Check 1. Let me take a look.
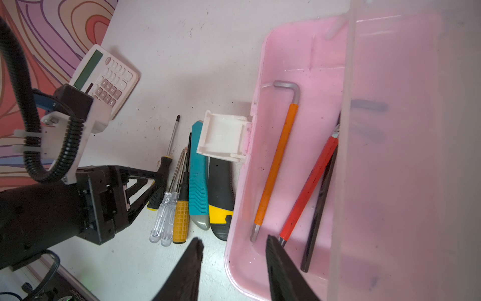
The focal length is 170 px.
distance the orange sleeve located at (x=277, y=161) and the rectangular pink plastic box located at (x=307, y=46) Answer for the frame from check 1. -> 140 millimeters
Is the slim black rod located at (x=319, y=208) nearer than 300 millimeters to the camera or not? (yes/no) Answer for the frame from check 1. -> Yes
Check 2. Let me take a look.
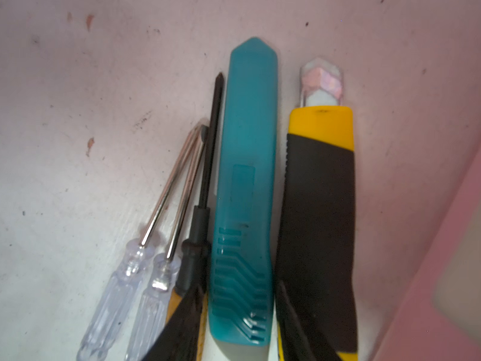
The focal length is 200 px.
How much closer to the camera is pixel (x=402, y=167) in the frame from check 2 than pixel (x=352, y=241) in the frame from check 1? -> 83 millimeters
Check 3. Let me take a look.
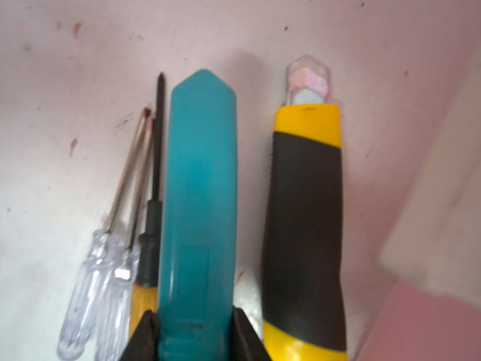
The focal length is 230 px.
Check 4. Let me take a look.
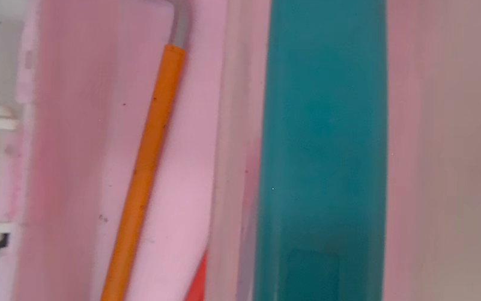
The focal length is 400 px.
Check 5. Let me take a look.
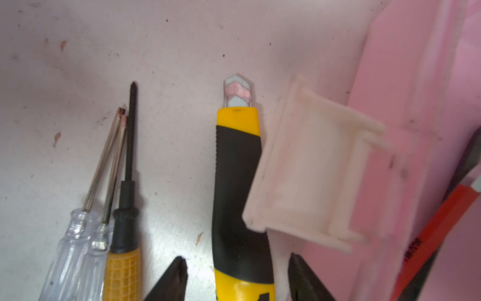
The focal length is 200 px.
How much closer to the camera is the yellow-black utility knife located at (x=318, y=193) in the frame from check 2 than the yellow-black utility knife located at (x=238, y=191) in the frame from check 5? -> 36 millimeters
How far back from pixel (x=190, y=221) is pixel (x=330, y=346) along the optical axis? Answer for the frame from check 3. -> 40 millimeters
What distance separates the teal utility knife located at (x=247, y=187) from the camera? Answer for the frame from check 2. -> 99 millimeters
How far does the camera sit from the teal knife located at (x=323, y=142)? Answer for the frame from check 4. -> 82 millimeters
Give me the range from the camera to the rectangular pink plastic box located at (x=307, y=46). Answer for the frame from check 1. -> 211 millimeters
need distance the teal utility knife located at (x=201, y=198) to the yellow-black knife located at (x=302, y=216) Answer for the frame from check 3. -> 57 millimeters
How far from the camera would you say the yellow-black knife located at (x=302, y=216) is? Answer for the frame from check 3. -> 119 millimeters
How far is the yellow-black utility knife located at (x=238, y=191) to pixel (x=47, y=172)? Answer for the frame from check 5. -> 138 millimeters
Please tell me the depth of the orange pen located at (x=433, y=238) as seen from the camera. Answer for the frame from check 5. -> 135 millimeters
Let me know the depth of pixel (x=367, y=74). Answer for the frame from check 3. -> 132 millimeters
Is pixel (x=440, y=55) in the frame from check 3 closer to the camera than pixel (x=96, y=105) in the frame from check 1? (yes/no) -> Yes
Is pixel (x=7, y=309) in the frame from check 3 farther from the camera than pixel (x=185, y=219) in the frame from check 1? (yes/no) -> No
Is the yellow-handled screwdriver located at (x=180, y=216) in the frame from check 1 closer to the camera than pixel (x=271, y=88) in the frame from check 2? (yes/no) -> No
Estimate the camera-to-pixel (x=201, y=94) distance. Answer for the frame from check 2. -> 109 millimeters
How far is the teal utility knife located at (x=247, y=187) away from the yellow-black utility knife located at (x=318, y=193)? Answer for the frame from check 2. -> 33 millimeters
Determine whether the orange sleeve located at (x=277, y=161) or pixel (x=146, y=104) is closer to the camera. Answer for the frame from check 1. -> The orange sleeve located at (x=277, y=161)
